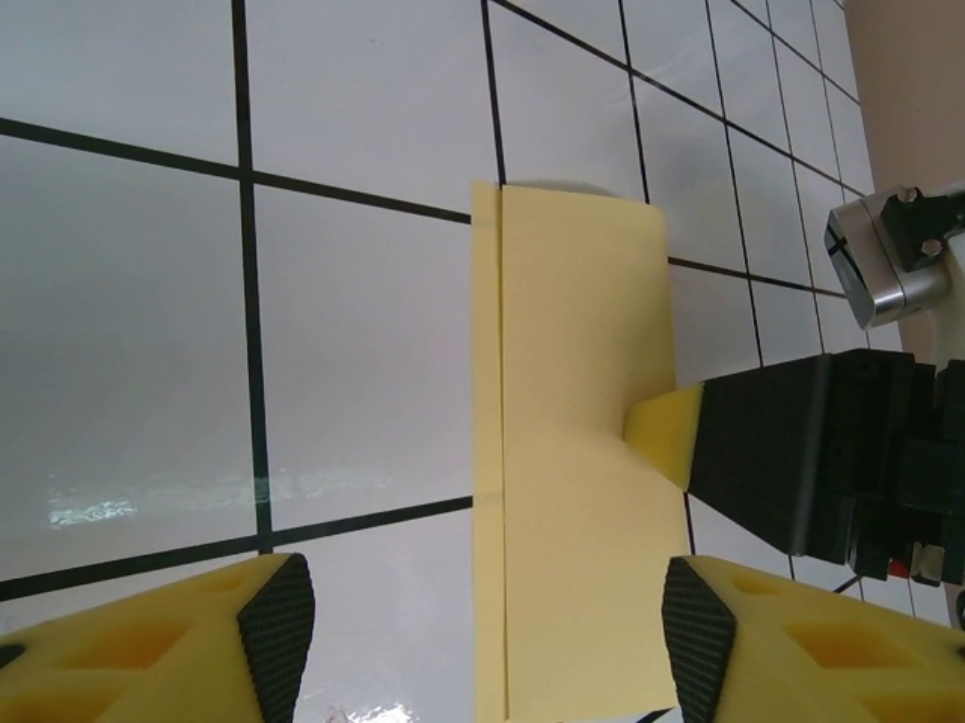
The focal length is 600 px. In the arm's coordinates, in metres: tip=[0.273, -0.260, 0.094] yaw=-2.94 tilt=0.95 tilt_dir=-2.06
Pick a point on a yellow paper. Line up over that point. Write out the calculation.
Yellow paper: pixel (594, 520)
Going straight down, the gripper lands at: (273, 549)
Gap right in the image ≈ 0.130 m
Gap up in the image ≈ 0.005 m
Image right, in the arm's axes = (cos(yaw), sin(yaw)) = (cos(-2.94), sin(-2.94)) = (-0.980, -0.200)
Image up, in the arm's axes = (-sin(yaw), cos(yaw)) = (0.200, -0.980)
Move = gap right * image right + gap up * image up = 0.130 * (-0.980, -0.200) + 0.005 * (0.200, -0.980) = (-0.126, -0.031) m
Target = tip + move = (0.273, -0.260) + (-0.126, -0.031) = (0.147, -0.291) m
Length of the move = sqrt((-0.126)^2 + (-0.031)^2) = 0.130 m
Lined up before moving (within 0.02 m)? 0.130 >= 0.02, so no
